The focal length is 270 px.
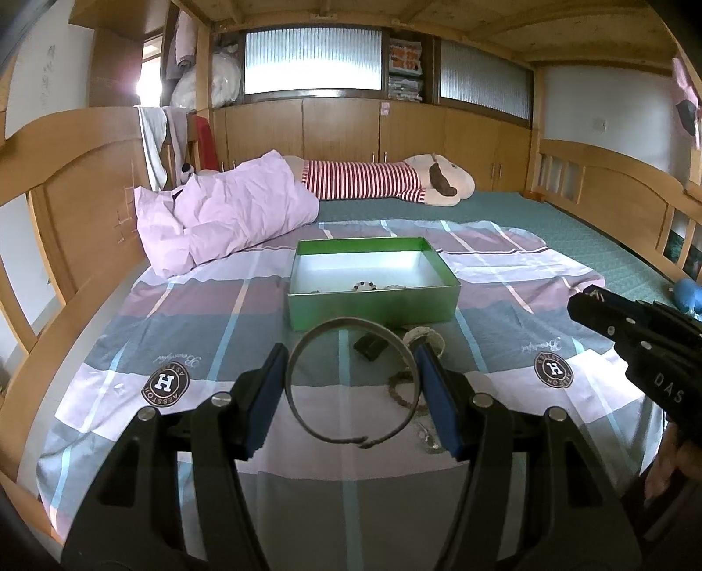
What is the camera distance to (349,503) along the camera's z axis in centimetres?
19.7

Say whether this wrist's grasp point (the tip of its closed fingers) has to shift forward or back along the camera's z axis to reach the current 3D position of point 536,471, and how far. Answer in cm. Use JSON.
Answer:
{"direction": "back", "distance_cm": 8.2}

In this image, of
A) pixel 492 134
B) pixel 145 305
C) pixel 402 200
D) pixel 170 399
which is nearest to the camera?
pixel 170 399

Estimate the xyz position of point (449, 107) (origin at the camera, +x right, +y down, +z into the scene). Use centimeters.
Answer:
(53.9, -93.0, 118.8)

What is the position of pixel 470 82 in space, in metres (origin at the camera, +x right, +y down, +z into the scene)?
(0.690, -1.129, 1.135)

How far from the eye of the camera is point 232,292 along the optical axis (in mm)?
514

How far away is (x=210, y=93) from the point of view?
91.9 centimetres

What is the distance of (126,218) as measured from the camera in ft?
1.642

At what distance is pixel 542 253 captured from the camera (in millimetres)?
684

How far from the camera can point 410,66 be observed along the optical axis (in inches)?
48.49

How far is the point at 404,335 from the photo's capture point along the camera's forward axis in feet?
1.353

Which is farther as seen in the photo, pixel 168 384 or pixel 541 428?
pixel 168 384

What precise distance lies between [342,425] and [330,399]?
40 millimetres

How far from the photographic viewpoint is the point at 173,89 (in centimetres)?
91.3

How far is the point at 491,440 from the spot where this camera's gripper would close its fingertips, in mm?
85

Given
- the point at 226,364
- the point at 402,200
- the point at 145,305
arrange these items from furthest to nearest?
the point at 402,200 → the point at 145,305 → the point at 226,364

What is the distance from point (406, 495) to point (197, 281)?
568 mm

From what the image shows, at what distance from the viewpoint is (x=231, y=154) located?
45.10 inches

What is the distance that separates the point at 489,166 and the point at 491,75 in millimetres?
606

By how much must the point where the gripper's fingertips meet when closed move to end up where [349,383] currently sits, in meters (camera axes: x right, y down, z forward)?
(-0.002, 0.104, 0.207)

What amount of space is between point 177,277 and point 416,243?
567 millimetres

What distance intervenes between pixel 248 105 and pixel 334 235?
0.878 m

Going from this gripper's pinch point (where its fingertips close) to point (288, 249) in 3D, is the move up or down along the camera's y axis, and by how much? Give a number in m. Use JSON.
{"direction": "up", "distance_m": 0.110}

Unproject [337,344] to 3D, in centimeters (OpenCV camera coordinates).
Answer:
(-2.0, 10.1, 40.1)

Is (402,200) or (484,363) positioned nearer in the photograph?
(484,363)

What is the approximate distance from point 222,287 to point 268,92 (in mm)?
1113

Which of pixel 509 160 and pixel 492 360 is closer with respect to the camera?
pixel 492 360
